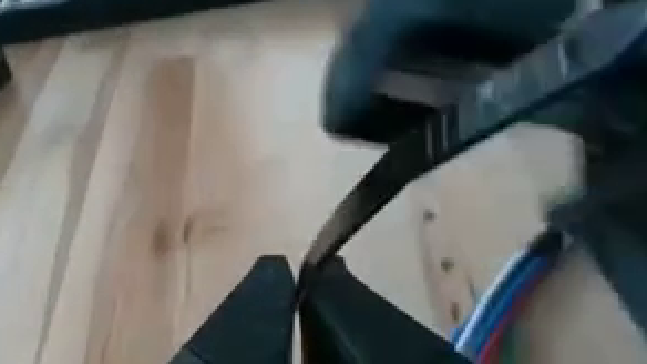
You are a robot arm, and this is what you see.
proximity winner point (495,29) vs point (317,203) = point (495,29)
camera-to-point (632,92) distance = 14.2 cm
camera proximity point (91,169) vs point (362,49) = point (362,49)
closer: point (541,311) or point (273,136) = point (541,311)
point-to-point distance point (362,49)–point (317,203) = 15.1 cm
